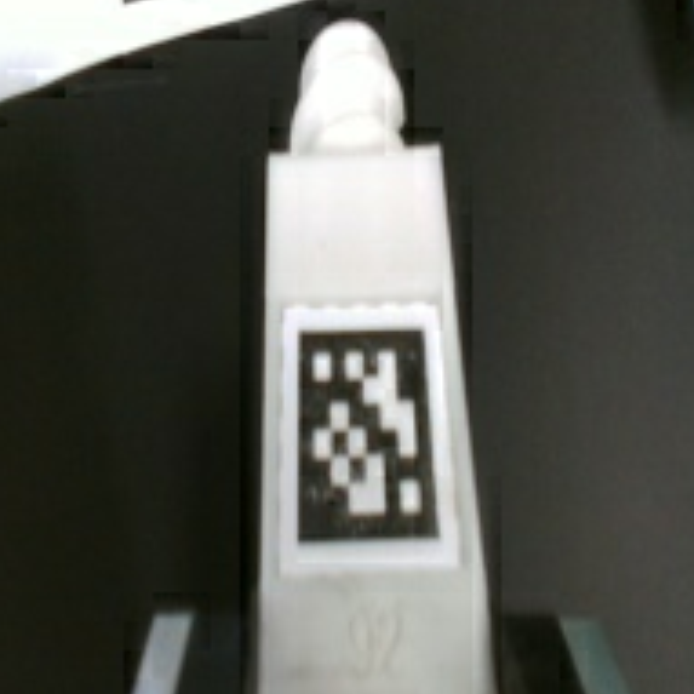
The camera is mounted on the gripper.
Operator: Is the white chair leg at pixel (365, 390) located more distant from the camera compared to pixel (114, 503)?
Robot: no
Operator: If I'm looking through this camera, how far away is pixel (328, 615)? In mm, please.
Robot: 68 millimetres
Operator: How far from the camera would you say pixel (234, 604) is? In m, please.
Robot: 0.107 metres
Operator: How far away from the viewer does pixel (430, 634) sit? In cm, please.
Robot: 6.9 centimetres
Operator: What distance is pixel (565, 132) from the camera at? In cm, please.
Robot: 14.6 centimetres
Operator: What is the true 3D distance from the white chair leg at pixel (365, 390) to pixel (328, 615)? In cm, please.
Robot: 1.7 centimetres
